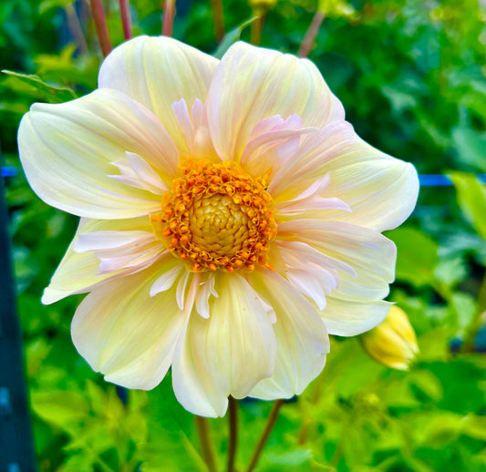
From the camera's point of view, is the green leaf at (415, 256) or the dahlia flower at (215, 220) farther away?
The green leaf.
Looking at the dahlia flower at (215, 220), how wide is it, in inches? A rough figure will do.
4 inches.
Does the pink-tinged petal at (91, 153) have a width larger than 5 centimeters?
No.
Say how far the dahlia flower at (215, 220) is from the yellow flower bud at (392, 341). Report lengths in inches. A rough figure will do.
3 inches.
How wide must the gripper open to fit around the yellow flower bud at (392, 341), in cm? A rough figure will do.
2 centimeters.
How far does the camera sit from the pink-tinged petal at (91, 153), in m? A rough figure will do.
0.21 meters.
